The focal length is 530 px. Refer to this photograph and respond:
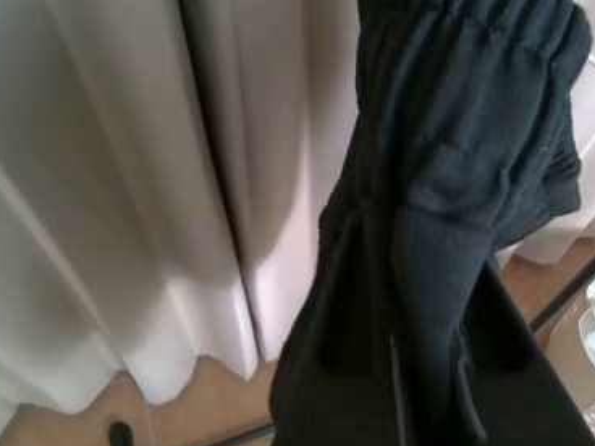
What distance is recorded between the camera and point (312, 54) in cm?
63.4

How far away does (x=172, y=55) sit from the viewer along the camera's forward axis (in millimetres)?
531

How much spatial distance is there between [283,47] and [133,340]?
596 millimetres

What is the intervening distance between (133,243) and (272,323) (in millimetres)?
400

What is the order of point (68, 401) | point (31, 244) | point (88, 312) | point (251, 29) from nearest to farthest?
1. point (251, 29)
2. point (31, 244)
3. point (88, 312)
4. point (68, 401)

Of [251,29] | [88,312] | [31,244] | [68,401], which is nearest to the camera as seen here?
[251,29]

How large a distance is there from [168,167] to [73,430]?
2.649 ft

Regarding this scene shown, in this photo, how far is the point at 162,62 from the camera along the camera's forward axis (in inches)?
21.12

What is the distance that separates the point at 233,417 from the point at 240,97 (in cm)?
82.7

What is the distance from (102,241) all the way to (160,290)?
0.222 meters

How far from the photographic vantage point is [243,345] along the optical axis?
3.592 feet

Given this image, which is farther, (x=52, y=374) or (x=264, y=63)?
(x=52, y=374)

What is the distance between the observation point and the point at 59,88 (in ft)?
1.781

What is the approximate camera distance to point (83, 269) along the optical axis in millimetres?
736

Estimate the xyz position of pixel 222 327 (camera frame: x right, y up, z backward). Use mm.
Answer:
(-141, -201, -1040)

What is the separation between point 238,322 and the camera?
1.006 metres

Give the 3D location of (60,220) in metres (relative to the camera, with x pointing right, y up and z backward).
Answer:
(-0.275, 0.002, -0.658)

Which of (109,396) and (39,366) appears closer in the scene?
(39,366)

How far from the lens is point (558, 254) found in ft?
4.415

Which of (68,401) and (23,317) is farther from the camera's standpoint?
(68,401)

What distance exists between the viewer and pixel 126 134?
0.622 m

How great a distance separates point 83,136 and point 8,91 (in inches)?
3.71

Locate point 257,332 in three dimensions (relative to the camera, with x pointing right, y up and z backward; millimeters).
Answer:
(-78, -225, -1102)
